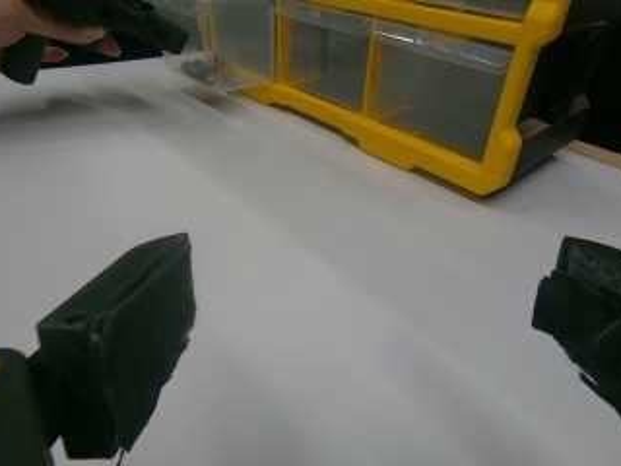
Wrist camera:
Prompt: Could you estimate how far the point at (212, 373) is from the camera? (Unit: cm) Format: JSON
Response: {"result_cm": 18.4}

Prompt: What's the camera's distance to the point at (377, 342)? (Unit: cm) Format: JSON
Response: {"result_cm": 20.0}

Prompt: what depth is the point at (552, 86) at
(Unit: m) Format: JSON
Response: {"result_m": 0.294}

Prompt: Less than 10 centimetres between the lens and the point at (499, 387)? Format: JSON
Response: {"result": false}

